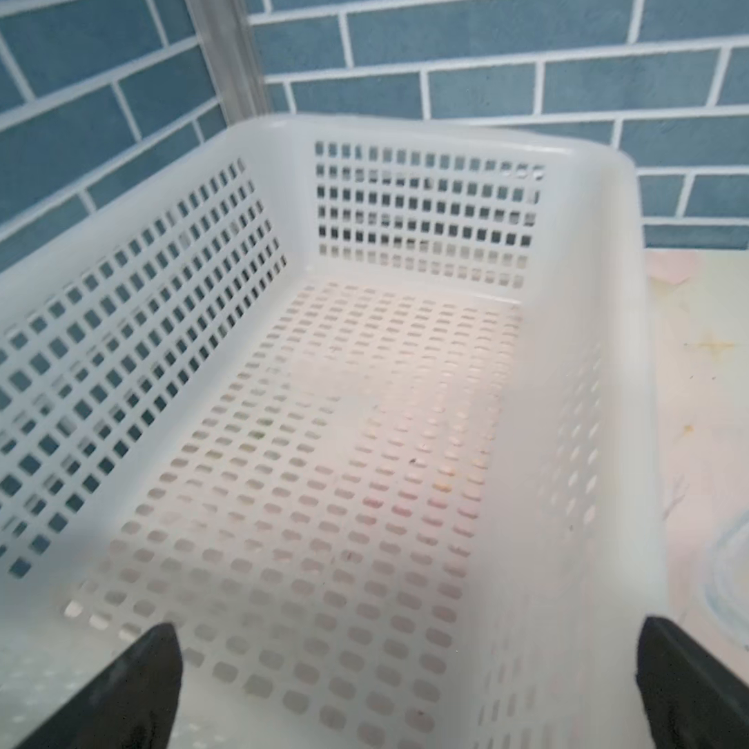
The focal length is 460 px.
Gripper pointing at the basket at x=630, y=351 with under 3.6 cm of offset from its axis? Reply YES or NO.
NO
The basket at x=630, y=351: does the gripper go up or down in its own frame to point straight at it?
up
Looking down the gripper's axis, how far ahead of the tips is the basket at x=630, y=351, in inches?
3.1
